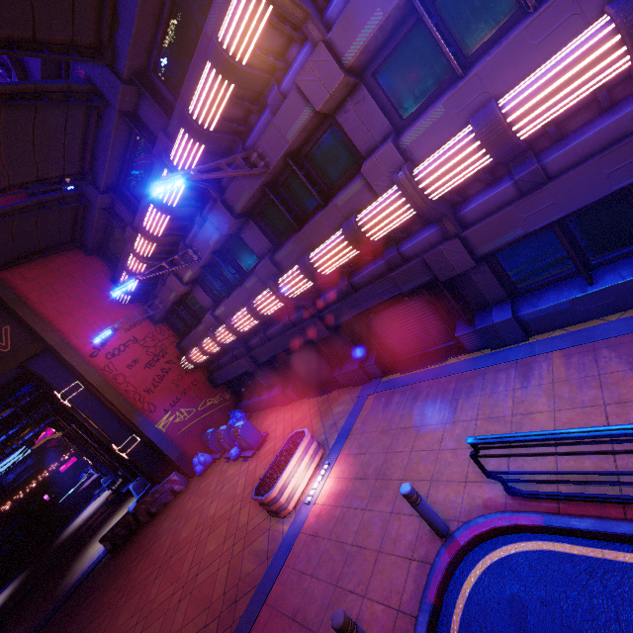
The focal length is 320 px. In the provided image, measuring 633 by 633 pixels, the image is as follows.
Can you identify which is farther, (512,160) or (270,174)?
(270,174)

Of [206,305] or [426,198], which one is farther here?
[206,305]

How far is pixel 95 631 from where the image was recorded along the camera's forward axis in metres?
9.98

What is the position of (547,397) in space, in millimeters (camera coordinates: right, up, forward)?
(4276, -1492, 5859)

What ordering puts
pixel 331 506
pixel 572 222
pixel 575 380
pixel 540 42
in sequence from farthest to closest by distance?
1. pixel 331 506
2. pixel 572 222
3. pixel 575 380
4. pixel 540 42

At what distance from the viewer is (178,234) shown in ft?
40.1

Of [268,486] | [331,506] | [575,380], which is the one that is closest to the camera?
[575,380]

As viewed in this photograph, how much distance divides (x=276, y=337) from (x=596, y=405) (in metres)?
9.69

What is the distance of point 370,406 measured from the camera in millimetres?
9773

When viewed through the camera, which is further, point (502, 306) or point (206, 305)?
point (206, 305)

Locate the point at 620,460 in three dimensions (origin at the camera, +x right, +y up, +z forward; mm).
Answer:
(4148, -1963, 4316)

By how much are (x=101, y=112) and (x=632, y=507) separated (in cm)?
1507

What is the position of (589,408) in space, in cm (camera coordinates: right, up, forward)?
(446, -151, 516)

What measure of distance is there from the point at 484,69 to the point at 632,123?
245 cm

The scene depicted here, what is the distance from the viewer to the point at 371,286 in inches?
347

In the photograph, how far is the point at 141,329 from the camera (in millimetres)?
16438

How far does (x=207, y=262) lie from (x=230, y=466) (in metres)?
8.52

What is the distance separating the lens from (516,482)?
467cm

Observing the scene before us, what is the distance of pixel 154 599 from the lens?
9.16m

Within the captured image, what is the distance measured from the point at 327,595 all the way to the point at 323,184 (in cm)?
894

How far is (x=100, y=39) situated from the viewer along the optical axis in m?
8.33

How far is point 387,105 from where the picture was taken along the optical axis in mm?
6668

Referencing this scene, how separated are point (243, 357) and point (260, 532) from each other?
7346mm
